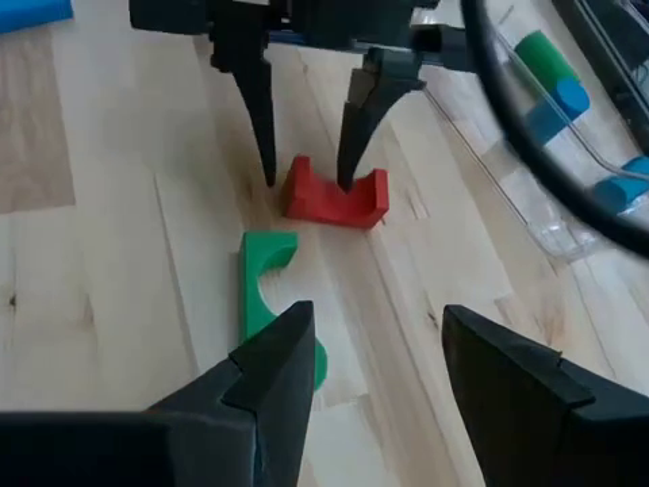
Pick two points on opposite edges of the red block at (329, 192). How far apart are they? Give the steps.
Real span ≈ 6.5 cm
Opposite edges: (284, 185), (389, 202)
Span in pixels = √((389 − 284)² + (202 − 185)²) = 106 px
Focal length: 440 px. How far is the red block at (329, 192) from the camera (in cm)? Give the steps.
Depth = focal length × real span / span in pixels = 440 × 6.5 / 106 = 27.0 cm
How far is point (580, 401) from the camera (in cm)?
5.9
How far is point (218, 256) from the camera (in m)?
0.255
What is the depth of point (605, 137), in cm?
42.4
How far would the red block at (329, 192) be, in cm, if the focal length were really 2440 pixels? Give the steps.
Depth = focal length × real span / span in pixels = 2440 × 6.5 / 106 = 149.6 cm
